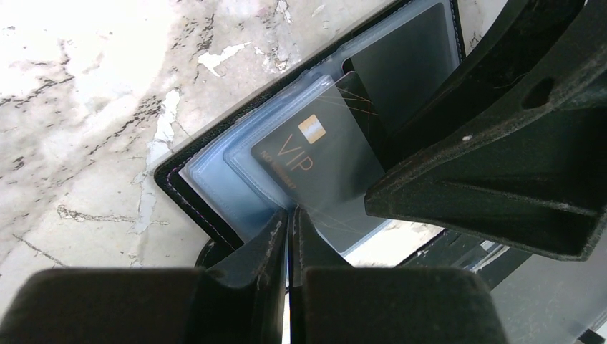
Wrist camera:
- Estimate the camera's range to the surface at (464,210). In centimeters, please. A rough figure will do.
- ~13 centimetres
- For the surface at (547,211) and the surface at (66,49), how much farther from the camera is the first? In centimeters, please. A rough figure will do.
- ~2 centimetres
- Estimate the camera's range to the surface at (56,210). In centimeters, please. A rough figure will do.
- ~11 centimetres
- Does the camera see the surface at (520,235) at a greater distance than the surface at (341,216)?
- no
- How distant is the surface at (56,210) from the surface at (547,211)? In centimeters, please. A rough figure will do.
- ~18 centimetres
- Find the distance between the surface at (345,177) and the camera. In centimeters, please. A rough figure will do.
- ~15 centimetres
